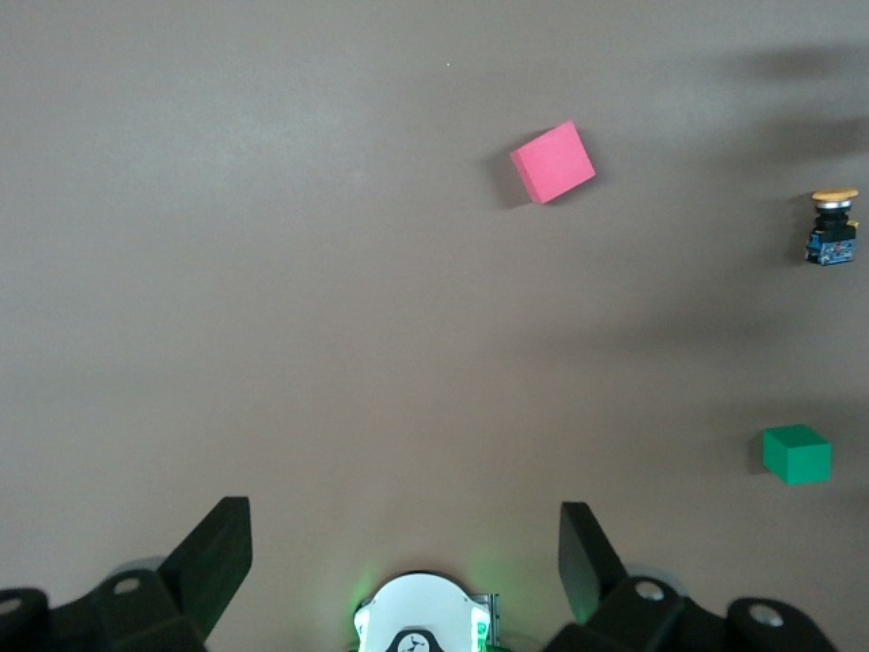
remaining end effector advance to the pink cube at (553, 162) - 37.2 cm
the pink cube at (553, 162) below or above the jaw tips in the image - Above
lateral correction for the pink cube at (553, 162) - Right 12.2 cm
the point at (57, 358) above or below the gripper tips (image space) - Above
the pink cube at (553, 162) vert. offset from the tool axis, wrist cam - Up 19.7 cm
